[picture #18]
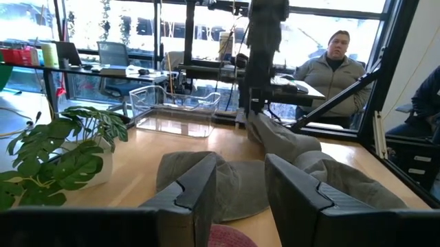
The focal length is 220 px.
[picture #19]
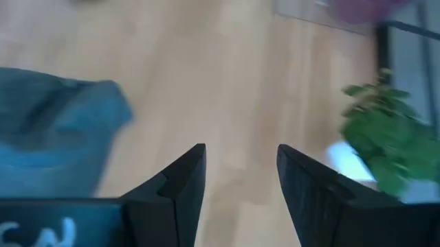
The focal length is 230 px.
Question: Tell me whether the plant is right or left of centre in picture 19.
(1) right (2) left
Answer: 1

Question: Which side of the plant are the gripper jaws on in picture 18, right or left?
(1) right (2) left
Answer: 1

